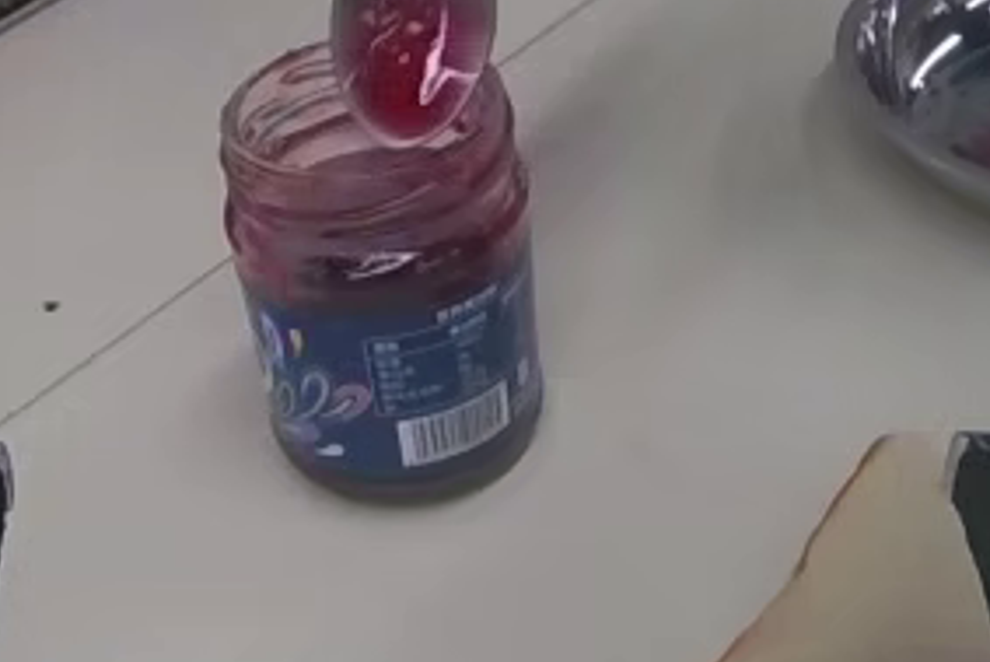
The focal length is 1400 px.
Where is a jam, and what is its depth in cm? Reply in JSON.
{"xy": [383, 260], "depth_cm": 23.8}
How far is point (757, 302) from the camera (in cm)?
31.4
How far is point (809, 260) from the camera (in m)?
0.322
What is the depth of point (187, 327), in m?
0.334
